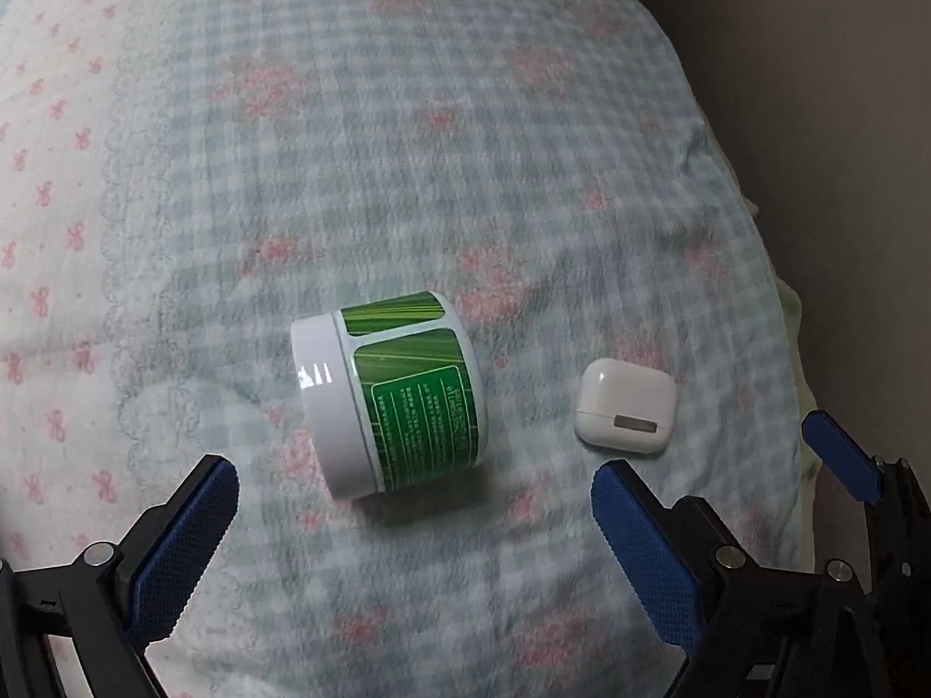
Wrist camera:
Give me the width of the white pill bottle, please. 5.4 centimeters
what depth is the small white earbud case at 19.4 centimeters
Give the 3D distance separating the white pill bottle located at x=390, y=379 and the small white earbud case located at x=625, y=408. 12.5 centimeters
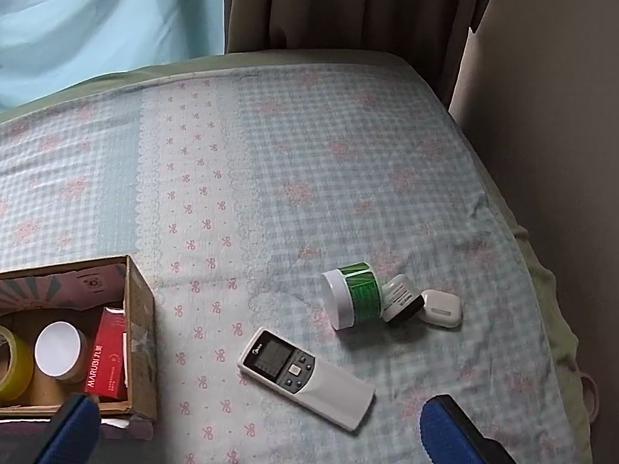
Give me the width of the remote control, please. 5.5 centimeters
what depth is the remote control at 40.7 centimeters
Give the 3D distance separating the remote control located at x=324, y=388 and the white round lid located at x=60, y=341. 31.4 centimeters
